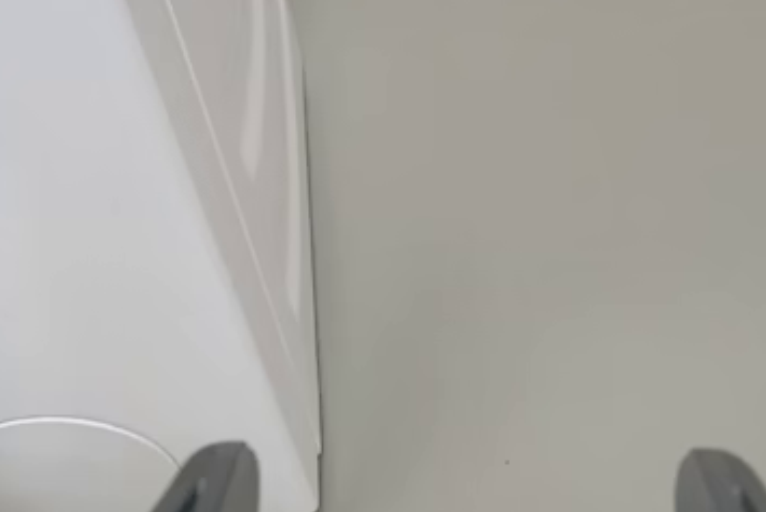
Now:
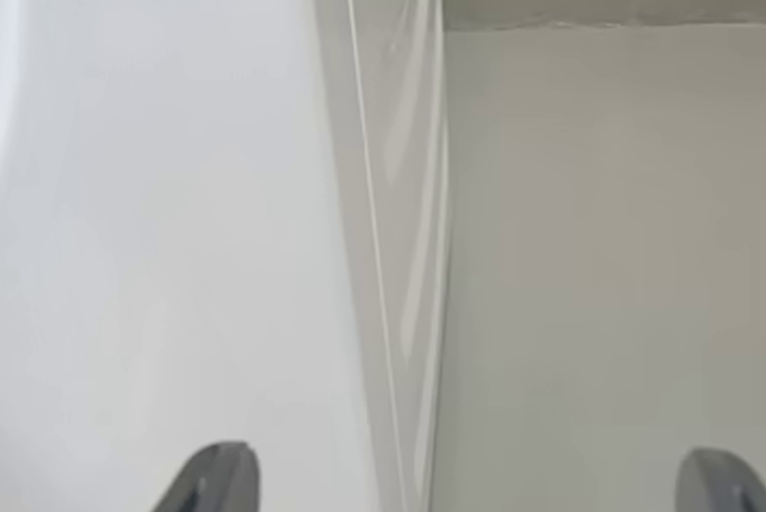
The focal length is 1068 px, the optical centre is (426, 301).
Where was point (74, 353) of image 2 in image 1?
out of view
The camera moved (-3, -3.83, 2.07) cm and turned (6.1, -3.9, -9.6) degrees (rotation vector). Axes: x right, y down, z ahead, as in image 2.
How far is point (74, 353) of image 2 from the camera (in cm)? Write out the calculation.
Match in image 1: out of view, so can't triangulate
Estimated depth ≈ 34.4 cm
